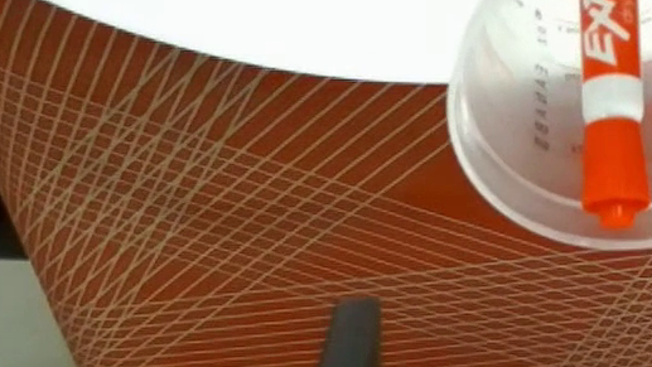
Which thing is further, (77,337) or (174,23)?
(77,337)

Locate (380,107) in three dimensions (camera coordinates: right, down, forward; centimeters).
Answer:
(4.0, -5.5, 67.4)

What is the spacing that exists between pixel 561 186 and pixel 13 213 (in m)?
0.670

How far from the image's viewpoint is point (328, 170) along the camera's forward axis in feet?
2.353

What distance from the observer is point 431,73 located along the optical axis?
34.9 centimetres

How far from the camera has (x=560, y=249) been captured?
74.5cm

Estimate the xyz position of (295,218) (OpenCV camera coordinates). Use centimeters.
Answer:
(-2.3, 2.9, 75.1)

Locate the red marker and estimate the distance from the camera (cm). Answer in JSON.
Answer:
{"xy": [609, 25], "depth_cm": 24.7}

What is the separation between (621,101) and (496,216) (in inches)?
19.42

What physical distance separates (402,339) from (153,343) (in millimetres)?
231

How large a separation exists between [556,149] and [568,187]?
0.044 ft

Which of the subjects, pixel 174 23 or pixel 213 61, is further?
pixel 213 61

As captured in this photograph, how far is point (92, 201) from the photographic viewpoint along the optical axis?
2.518 ft

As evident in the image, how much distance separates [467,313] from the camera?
31.63 inches

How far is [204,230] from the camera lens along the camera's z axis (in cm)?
77.1

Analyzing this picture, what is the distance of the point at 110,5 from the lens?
0.345 meters

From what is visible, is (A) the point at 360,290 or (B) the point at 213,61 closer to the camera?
(B) the point at 213,61

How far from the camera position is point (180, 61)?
2.194 feet
